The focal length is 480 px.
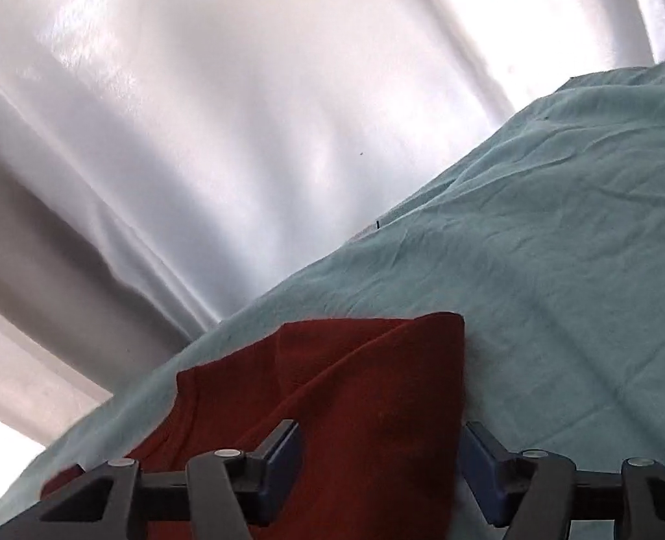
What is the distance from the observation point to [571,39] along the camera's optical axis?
35.3cm

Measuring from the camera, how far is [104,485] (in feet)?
0.259

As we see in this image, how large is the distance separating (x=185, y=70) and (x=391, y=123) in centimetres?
17.6

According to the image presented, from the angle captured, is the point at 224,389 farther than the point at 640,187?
Yes

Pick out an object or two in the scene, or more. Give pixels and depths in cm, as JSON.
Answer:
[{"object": "sweater", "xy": [372, 429], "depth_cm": 18.3}]

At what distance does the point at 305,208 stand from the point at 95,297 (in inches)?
8.74

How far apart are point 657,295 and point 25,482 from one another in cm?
67.1

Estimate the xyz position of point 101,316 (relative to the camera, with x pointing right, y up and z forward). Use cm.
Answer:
(-23.0, -4.1, 44.2)

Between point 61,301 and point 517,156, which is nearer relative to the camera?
point 517,156

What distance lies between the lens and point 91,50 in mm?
325

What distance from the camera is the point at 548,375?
17.4 cm

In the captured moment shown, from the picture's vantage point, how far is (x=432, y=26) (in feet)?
1.141

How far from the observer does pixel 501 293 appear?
0.705 feet

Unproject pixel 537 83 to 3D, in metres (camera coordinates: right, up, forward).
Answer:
(0.176, 0.169, 0.381)

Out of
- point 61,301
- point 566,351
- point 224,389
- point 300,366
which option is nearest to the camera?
point 566,351

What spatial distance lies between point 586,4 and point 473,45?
0.114 meters

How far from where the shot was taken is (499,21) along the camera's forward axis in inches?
13.57

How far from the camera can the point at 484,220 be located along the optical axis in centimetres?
25.0
